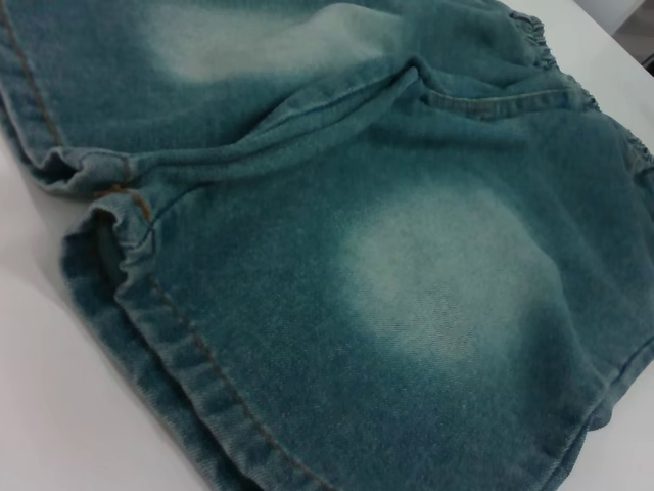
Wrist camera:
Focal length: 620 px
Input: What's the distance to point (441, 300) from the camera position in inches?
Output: 11.7 inches
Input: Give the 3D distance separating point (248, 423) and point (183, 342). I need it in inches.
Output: 1.4 inches
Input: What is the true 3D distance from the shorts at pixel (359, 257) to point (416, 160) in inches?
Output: 4.1 inches
